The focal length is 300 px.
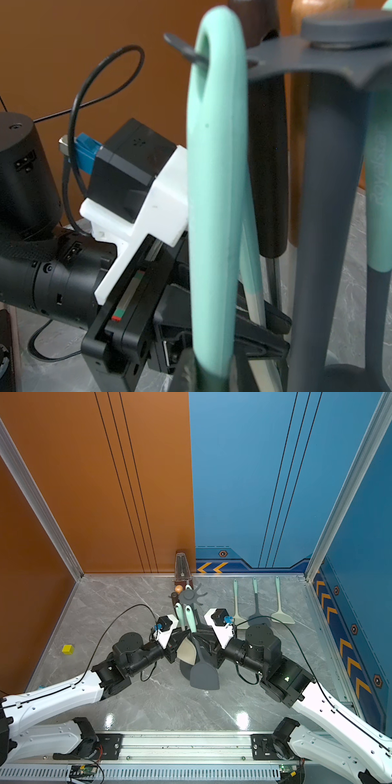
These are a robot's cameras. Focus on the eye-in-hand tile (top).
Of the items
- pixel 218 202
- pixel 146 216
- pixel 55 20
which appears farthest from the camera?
pixel 55 20

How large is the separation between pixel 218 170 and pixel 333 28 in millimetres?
44

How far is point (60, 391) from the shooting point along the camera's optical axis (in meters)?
0.419

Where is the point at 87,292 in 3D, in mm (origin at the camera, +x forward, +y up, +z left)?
(183, -53, 64)

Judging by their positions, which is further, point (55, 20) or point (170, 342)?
point (55, 20)

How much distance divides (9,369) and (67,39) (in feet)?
1.769

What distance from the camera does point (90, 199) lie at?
13.7cm

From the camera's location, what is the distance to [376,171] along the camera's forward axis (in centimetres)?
11.3

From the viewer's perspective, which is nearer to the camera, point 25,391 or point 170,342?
point 170,342

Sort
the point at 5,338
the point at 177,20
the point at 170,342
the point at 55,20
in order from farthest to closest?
the point at 177,20, the point at 55,20, the point at 5,338, the point at 170,342

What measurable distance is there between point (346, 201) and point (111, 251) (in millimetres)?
147

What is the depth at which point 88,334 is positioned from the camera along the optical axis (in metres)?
0.152

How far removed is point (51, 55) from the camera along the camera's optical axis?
0.598 meters

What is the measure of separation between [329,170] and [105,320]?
0.128m

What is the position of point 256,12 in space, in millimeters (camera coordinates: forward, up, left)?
(94, 54, -20)

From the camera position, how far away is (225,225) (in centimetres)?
6.4

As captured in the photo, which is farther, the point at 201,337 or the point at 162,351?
the point at 162,351

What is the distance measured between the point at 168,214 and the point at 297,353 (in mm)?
97

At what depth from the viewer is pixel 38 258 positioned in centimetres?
18.9

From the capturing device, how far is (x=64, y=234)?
21.0 cm

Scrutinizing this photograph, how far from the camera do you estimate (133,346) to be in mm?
148

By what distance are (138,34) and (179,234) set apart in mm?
642

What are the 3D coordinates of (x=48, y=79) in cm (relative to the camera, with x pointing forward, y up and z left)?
(61.3, 21.7, 29.1)
